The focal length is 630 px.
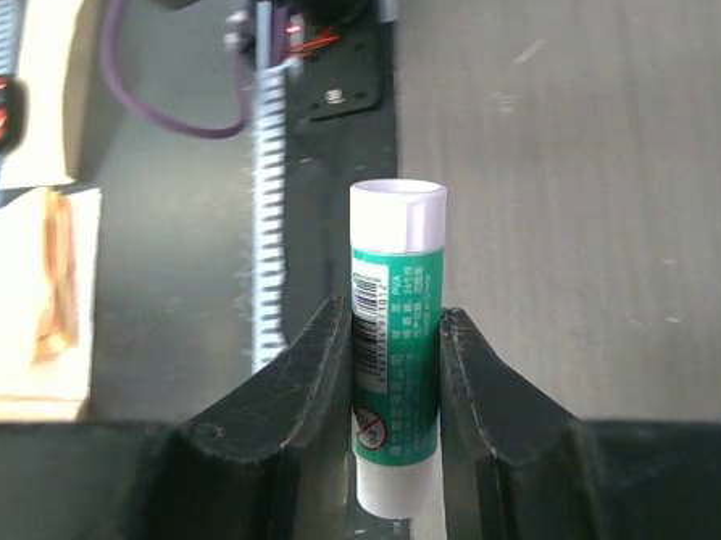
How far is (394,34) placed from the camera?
18.55 inches

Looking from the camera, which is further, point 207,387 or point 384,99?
point 207,387

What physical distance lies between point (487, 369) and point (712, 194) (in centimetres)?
31.7

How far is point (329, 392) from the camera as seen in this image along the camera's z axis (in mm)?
94

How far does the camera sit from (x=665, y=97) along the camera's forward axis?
37.0 cm

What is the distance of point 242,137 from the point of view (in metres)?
0.530

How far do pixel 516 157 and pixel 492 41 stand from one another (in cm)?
8.8

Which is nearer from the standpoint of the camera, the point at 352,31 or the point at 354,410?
the point at 354,410

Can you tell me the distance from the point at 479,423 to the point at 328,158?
42.1cm

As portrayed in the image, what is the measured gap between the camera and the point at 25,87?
0.680 meters

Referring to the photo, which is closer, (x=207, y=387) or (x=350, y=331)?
(x=350, y=331)

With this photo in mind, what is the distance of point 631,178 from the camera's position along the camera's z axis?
0.375 meters

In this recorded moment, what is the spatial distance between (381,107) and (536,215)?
14.6cm

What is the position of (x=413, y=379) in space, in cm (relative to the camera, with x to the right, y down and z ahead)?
(1.1, 2.3, 13.2)

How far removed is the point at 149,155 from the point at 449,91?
0.290 m

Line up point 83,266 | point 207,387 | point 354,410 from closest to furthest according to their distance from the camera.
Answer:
point 354,410, point 207,387, point 83,266

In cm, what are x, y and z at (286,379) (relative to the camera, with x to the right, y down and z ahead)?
(-1.1, 1.7, 9.8)

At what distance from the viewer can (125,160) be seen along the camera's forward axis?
59.7cm

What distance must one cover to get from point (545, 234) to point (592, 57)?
120 mm

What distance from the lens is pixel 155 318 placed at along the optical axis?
21.74 inches

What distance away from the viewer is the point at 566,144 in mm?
397

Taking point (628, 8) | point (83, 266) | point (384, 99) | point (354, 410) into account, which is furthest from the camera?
point (83, 266)

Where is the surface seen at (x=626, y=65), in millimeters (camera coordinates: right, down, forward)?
(169, -130, 383)
